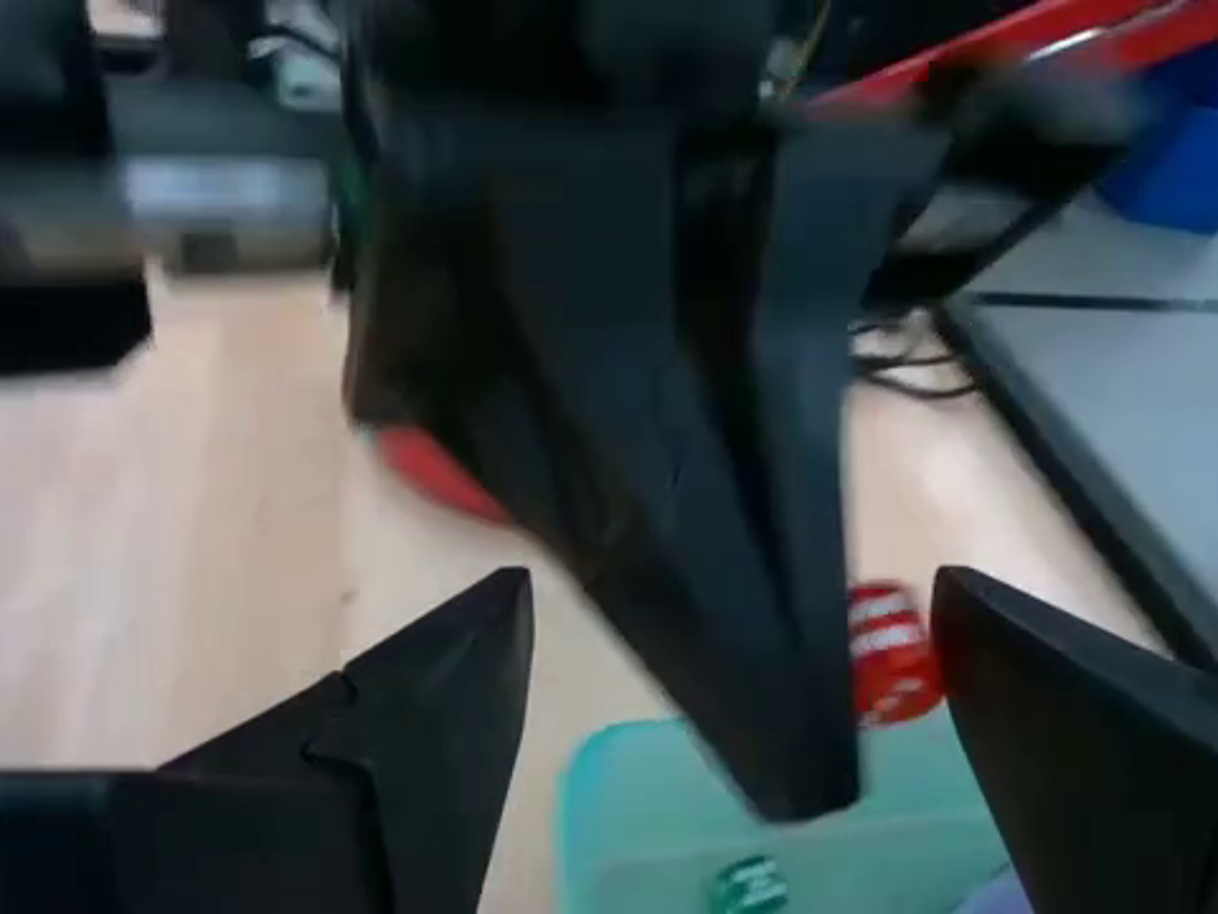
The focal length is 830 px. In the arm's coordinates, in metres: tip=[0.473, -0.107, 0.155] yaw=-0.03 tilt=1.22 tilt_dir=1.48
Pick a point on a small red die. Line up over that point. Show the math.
Small red die: pixel (886, 646)
Spot straight below the gripper: (737, 602)
Gap right in the image ~ 0.019 m
Gap up in the image ~ -0.005 m
Image right, in the arm's axes = (cos(yaw), sin(yaw)) = (cos(-0.03), sin(-0.03)) = (1.000, -0.030)
Image up, in the arm's axes = (-sin(yaw), cos(yaw)) = (0.030, 1.000)
Move = gap right * image right + gap up * image up = 0.019 * (1.000, -0.030) + (-0.005) * (0.030, 1.000) = (0.019, -0.006) m
Target = tip + move = (0.473, -0.107) + (0.019, -0.006) = (0.492, -0.113) m
Distance to move = sqrt(0.019**2 + (-0.006)**2) = 0.01992 m
Lined up before the move (within 0.02 m)? 0.01992 < 0.02, so yes
